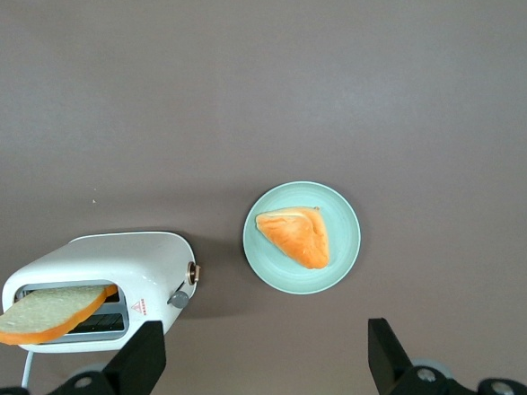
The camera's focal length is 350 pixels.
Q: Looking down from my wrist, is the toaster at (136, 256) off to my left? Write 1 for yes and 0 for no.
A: 1
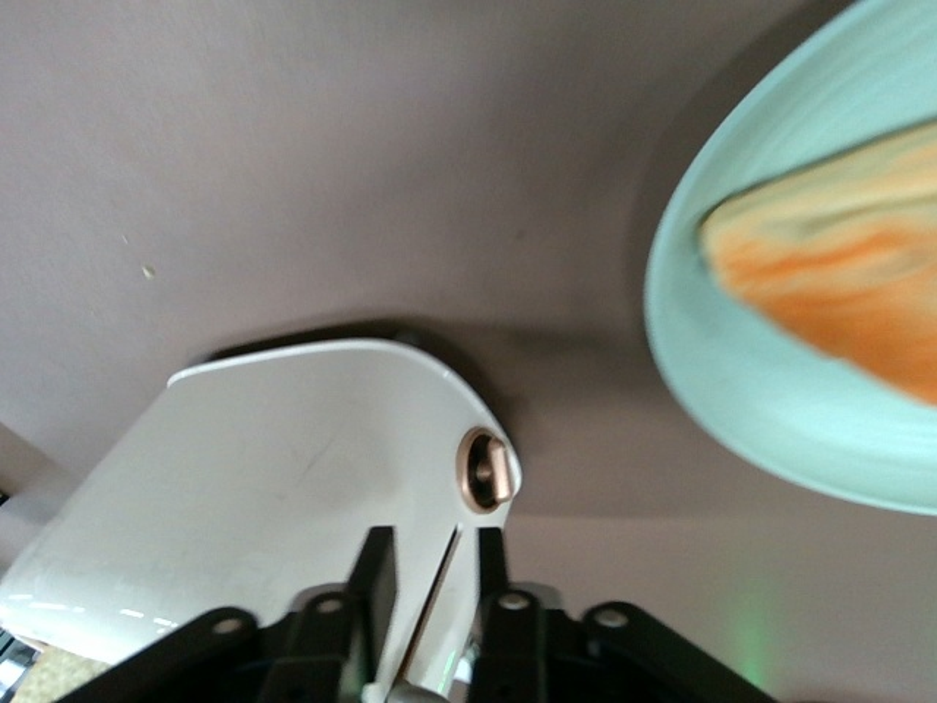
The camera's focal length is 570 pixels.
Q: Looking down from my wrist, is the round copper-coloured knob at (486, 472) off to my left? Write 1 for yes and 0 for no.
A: 0
